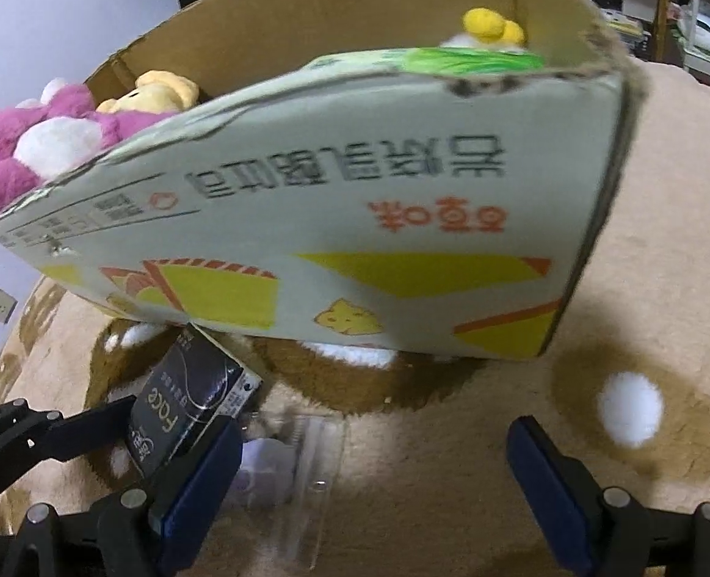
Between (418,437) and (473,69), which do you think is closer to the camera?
(473,69)

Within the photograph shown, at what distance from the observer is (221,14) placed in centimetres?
15.5

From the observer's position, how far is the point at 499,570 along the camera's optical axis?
9.1 cm

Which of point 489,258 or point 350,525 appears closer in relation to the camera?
point 489,258

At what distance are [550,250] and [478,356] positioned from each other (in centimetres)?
7.0

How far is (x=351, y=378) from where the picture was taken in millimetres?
144

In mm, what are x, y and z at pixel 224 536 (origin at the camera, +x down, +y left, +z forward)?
(101, 56, 124)

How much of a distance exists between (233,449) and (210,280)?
0.174 ft

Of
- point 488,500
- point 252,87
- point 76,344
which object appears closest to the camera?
point 252,87

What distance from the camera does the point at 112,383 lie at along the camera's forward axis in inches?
7.32

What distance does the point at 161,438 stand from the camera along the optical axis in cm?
12.9

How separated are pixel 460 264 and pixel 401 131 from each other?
3.7 cm

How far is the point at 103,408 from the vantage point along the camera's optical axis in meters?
0.140

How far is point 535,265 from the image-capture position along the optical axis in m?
0.072

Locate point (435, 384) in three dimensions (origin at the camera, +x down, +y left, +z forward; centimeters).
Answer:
(3.5, -2.9, 13.2)

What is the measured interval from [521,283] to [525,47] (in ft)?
0.364

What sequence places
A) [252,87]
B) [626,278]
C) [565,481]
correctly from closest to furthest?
[252,87], [565,481], [626,278]

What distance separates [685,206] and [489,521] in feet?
0.575

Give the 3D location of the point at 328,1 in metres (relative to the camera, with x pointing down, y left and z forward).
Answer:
(-0.140, 0.015, 0.144)

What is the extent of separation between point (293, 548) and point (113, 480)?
4.67 inches

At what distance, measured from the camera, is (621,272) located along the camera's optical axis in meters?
0.129

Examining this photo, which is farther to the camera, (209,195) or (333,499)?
(333,499)

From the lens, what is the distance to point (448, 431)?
12.2 cm
